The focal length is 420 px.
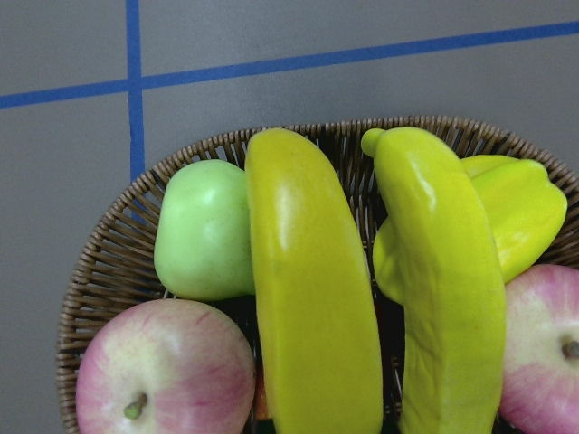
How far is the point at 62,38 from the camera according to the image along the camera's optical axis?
0.320 m

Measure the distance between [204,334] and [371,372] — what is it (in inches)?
3.55

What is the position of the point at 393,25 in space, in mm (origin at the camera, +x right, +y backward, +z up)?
(79, -315, 143)

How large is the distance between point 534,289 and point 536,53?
203 mm

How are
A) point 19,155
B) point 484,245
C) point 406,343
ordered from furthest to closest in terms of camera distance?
point 19,155, point 406,343, point 484,245

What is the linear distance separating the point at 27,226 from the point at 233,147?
0.523 feet

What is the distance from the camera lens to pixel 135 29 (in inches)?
12.62

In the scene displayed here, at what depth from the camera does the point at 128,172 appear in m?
0.294

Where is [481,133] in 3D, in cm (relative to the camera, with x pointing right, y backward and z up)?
(11.2, -24.4, 4.8)

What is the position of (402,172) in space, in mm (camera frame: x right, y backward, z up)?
(45, -168, 17)

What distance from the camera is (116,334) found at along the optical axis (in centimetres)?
19.1

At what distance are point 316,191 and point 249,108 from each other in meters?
0.189

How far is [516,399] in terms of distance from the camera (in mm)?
179

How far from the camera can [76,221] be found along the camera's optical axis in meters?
0.287

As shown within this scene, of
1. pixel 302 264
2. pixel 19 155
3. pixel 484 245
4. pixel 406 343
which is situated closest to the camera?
pixel 302 264

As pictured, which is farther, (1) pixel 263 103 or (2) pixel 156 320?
(1) pixel 263 103

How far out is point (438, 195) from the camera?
0.159 m

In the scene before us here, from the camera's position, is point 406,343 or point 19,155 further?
point 19,155

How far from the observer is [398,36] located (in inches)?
12.30

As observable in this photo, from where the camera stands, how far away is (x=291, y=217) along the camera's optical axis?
0.125 m

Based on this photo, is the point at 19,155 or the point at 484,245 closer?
the point at 484,245

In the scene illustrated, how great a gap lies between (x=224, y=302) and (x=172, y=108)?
0.158 metres

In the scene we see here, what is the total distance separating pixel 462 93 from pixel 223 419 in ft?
0.862
